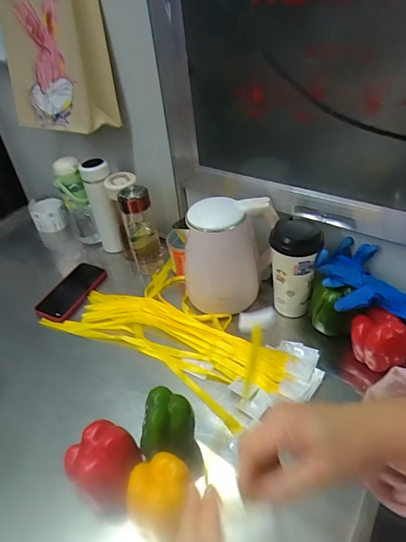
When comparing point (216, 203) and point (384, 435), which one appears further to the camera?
point (216, 203)

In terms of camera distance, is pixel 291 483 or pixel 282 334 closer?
pixel 291 483

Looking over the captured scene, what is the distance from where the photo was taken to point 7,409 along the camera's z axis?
64.5 centimetres

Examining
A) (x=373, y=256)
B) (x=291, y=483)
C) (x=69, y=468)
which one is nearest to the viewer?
(x=291, y=483)

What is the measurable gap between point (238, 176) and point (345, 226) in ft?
0.694

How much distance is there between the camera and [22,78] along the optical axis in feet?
2.655

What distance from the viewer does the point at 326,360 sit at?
72.2 cm

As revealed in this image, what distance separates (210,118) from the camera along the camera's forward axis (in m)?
1.006

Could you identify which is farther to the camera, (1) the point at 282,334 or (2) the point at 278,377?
(1) the point at 282,334

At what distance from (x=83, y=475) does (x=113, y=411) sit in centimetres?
14.4

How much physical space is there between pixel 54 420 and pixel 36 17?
73.1 centimetres

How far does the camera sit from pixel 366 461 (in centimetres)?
31.9

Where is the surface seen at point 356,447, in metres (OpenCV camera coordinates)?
(0.123, 0.140, 0.322)

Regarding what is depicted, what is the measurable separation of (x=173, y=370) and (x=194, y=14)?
612 mm

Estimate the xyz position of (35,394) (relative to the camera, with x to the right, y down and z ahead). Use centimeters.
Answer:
(-28.0, 20.5, 66.8)

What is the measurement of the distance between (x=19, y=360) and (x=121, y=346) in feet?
0.610

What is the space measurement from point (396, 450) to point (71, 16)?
79.5 cm

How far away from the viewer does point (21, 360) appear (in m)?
0.729

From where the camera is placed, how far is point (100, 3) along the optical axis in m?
0.692

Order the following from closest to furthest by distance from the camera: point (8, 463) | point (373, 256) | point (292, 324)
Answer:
point (8, 463), point (373, 256), point (292, 324)

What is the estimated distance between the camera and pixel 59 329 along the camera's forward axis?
2.583 feet

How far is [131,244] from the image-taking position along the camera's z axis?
2.836ft

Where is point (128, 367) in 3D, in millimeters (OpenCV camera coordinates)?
(-130, 168, 698)
